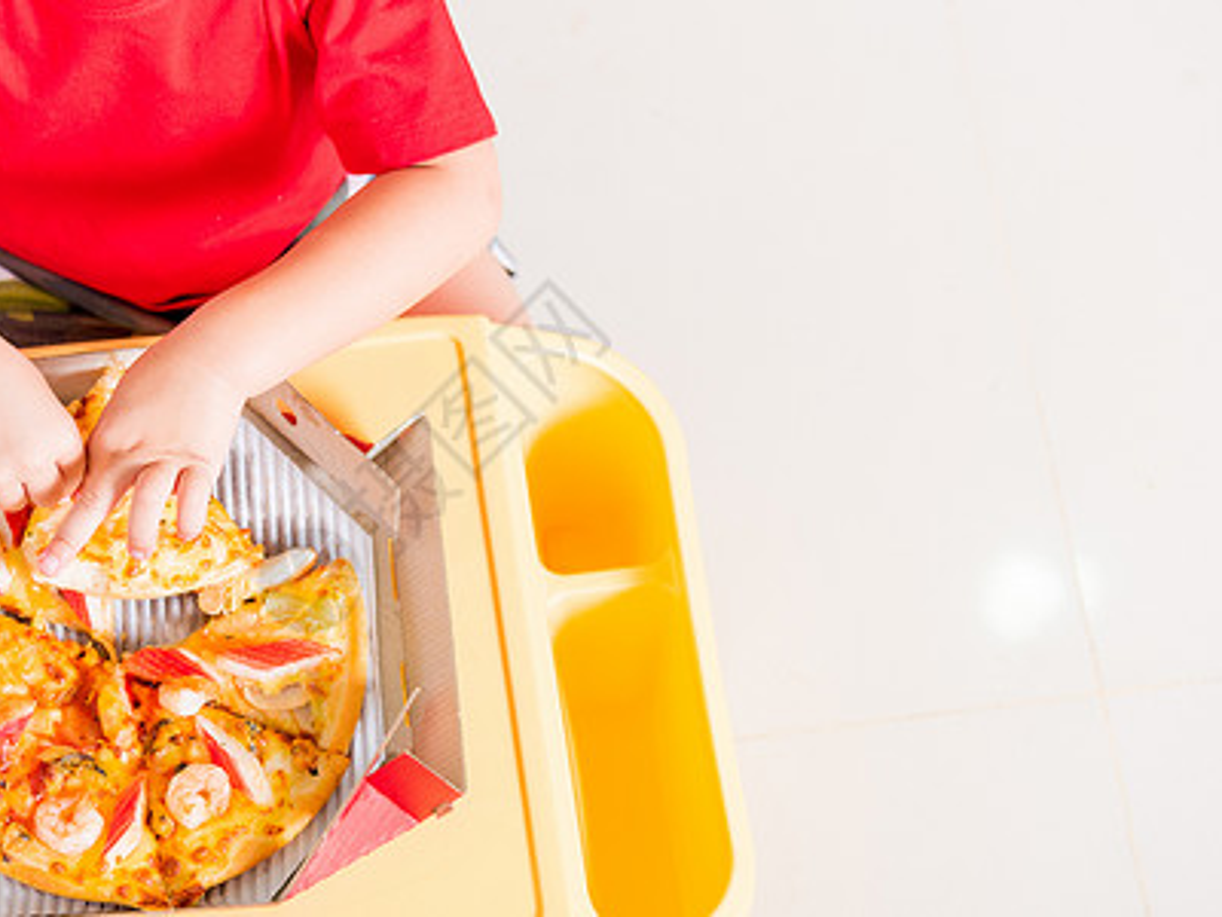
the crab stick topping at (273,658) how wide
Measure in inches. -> 0.7
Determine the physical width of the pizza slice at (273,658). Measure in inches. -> 2.5
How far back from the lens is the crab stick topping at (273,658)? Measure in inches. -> 31.8
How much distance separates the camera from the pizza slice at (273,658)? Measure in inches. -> 31.8
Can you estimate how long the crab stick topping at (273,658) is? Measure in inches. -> 2.2
